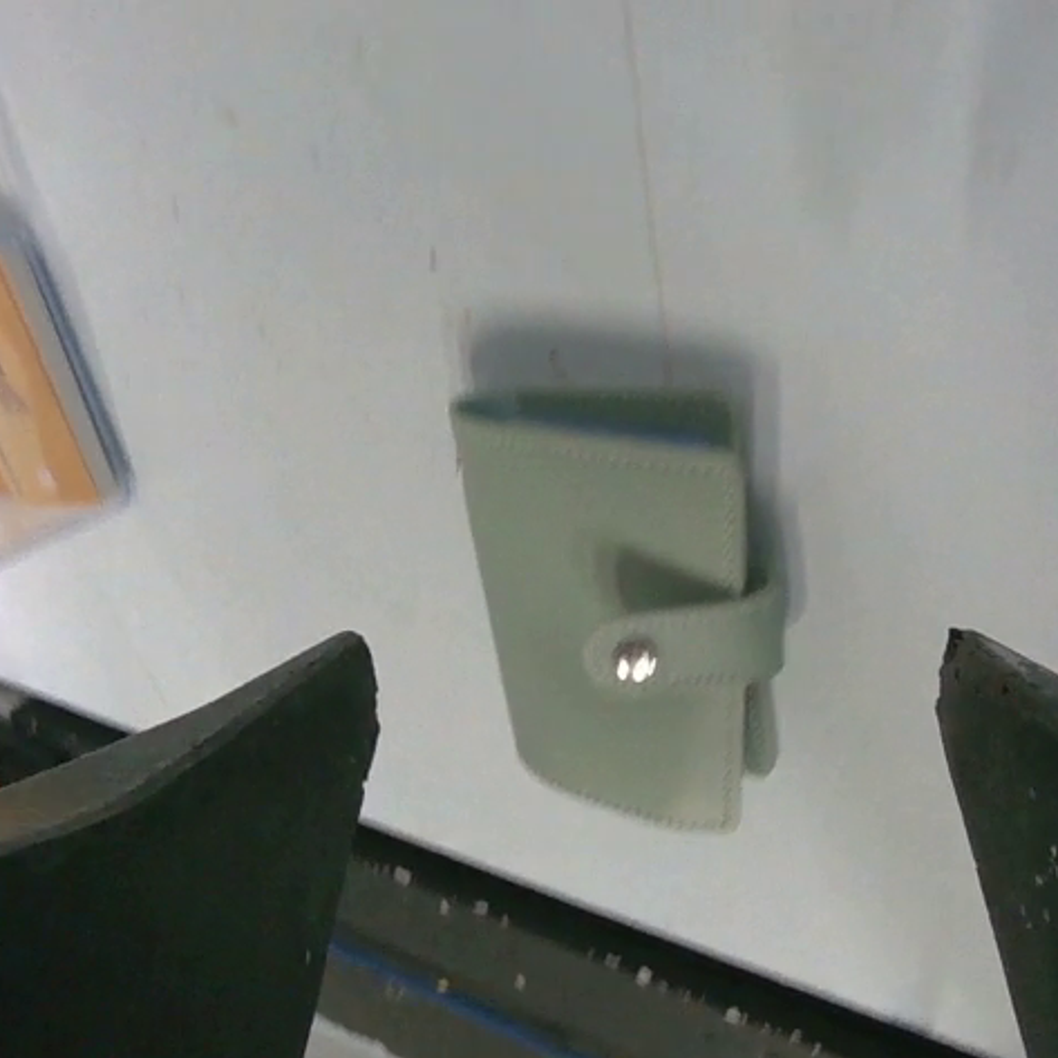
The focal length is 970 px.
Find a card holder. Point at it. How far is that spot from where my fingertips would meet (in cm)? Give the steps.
Where the fingertips would meet: pixel (655, 652), depth ≈ 14.9 cm
Card holder: pixel (634, 605), depth ≈ 23.0 cm
Forward = object depth - fingertip depth = 23.0 - 14.9 = 8.1 cm
Right of the fingertips ≈ -0.5 cm
Down from the fingertips ≈ -0.2 cm
Total distance = √(forward² + right² + down²) = √(8.1² + (-0.5)² + (-0.2)²) = 8.1 cm
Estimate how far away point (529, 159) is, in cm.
20.9
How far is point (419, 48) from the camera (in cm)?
21.0
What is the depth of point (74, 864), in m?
0.072
